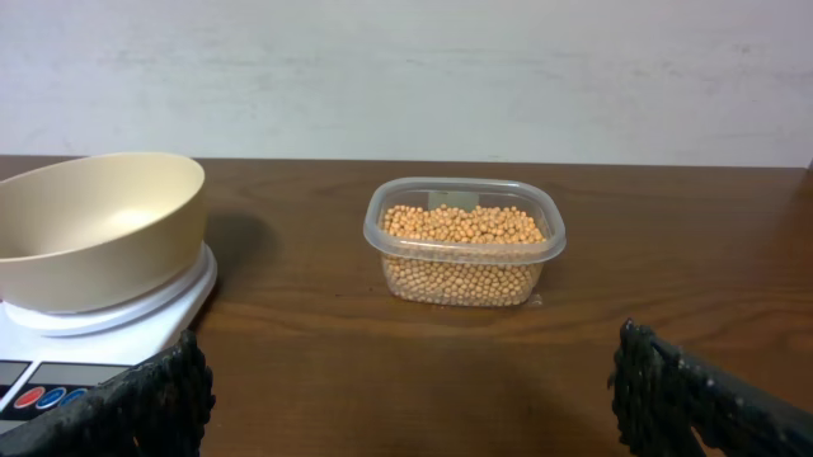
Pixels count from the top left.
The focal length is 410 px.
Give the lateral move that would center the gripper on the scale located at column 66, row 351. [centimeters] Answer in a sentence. The lateral move that lines the hand up with the scale located at column 66, row 351 is 23.4 cm to the left.
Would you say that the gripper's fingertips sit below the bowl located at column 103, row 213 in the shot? Yes.
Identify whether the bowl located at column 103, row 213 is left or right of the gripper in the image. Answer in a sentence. To line up with the bowl located at column 103, row 213, the gripper must shift left.
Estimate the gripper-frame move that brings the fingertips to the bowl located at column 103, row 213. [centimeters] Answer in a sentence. In gripper coordinates, the offset from the fingertips to the bowl located at column 103, row 213 is 27.5 cm to the left, 7.3 cm down and 27.0 cm forward.
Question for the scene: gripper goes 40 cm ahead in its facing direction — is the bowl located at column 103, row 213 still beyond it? no
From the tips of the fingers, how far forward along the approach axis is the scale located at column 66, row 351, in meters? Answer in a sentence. Moving straight along its axis, the tool tip reaches the level of the scale located at column 66, row 351 after 0.148 m.
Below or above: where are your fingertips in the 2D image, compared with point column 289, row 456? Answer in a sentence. The fingertips appear above point column 289, row 456 in the 2D image.
